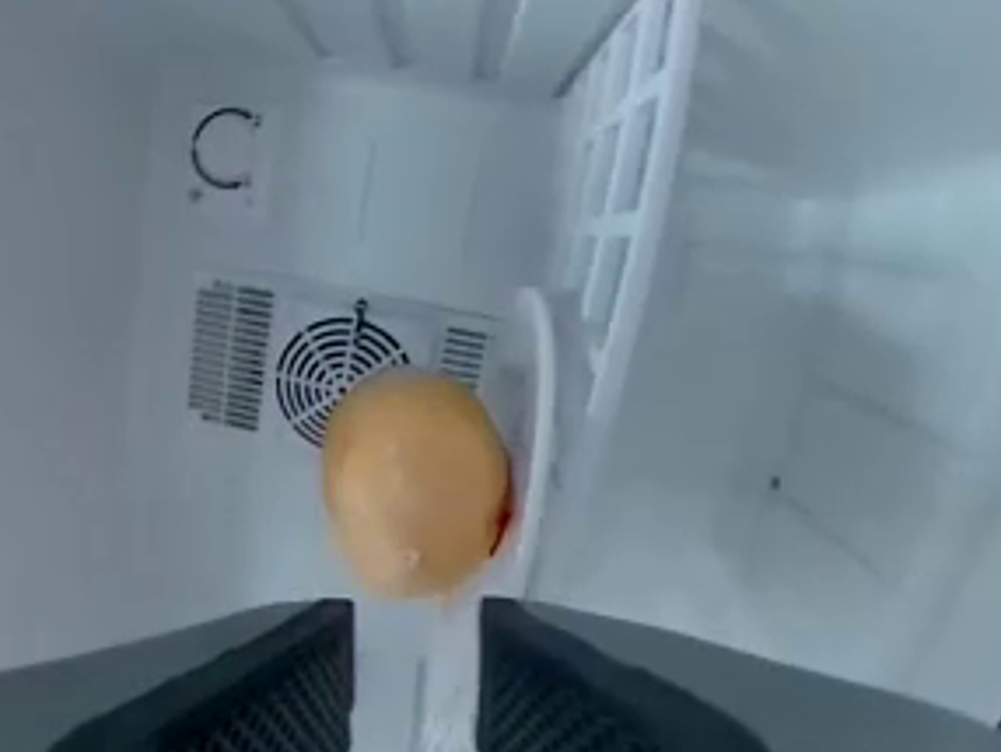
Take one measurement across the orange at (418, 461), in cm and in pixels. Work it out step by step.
Actual size ≈ 7.0 cm
Edge pixels: (418, 372), (418, 599)
Size in the image = 599 - 372 = 227 px
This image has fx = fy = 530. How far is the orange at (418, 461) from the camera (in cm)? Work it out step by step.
Distance = focal length · actual size / size in the image = 530 · 7.0 / 227 = 16.3 cm
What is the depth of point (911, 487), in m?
0.162
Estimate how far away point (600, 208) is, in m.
0.156
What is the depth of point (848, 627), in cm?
17.7
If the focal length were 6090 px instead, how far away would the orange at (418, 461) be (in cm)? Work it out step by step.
Distance = focal length · actual size / size in the image = 6090 · 7.0 / 227 = 187.8 cm
